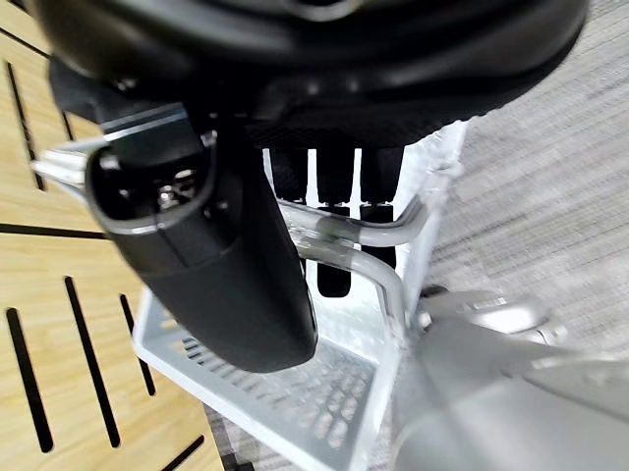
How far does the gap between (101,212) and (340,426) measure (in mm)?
315

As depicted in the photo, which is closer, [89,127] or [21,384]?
[21,384]

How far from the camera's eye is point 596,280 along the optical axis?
510 mm

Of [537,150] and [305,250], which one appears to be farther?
[537,150]

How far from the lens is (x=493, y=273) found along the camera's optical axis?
1.820 ft

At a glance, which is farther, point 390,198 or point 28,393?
point 28,393

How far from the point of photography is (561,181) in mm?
534

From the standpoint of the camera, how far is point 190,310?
2.59 inches

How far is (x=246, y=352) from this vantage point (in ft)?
0.273

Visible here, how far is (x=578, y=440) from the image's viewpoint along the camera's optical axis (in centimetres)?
8.7

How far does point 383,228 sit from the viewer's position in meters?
0.110

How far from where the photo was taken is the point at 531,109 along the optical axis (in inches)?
21.88

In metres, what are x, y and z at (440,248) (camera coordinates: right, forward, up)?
(0.249, 0.584, -0.008)

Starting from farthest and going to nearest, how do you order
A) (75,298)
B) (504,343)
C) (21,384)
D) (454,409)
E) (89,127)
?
(89,127), (75,298), (21,384), (504,343), (454,409)

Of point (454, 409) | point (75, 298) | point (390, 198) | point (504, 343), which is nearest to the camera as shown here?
point (390, 198)

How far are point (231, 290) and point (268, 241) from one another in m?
0.013

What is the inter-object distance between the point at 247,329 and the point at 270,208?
1.21 inches

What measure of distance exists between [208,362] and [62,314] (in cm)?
31.1

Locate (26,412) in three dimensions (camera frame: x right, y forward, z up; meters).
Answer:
(-0.370, 0.372, -0.216)

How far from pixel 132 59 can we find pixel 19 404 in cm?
53.0

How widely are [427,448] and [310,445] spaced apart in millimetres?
149

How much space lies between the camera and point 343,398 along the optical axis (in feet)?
1.093

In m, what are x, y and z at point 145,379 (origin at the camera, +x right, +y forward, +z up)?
(-0.313, 0.550, -0.250)
